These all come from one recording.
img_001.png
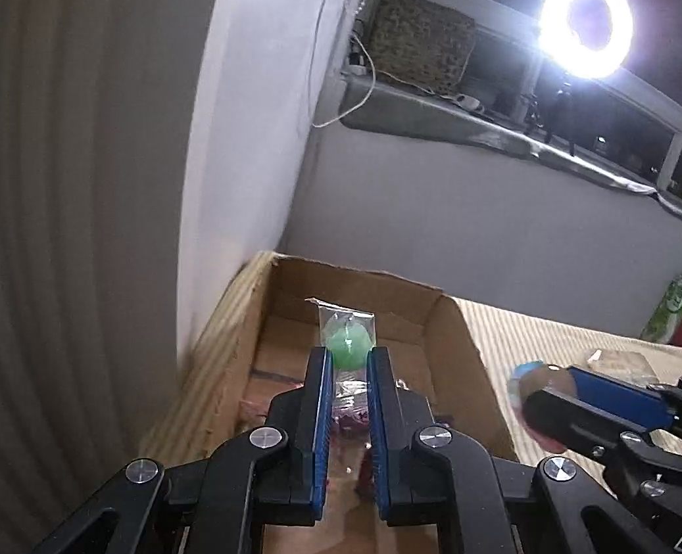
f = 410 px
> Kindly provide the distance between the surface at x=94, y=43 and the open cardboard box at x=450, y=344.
About 13.0 inches.
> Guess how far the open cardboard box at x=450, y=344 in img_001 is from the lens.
About 13.0 inches.
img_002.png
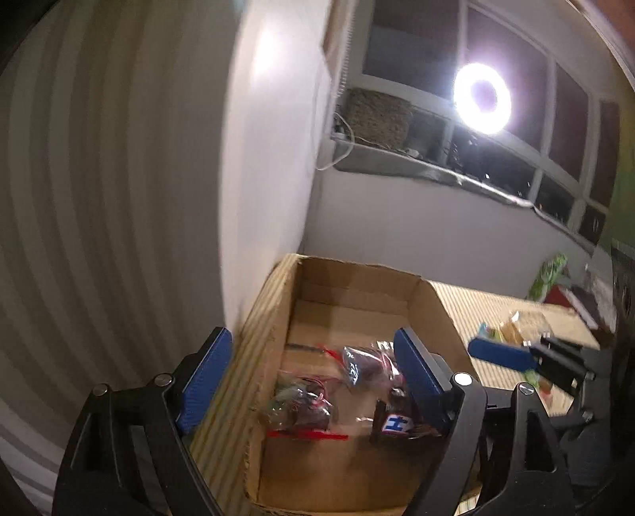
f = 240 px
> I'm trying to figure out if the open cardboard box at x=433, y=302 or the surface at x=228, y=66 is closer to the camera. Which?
The surface at x=228, y=66.
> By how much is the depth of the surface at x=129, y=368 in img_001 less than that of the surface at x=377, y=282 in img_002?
1.6 inches.
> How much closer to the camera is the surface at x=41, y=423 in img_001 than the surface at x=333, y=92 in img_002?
13.5 inches.
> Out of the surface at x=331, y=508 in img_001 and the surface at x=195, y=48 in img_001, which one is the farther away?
The surface at x=331, y=508 in img_001.
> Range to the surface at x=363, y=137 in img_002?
About 47.5 inches.
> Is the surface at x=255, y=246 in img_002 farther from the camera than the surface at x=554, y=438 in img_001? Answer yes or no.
Yes.
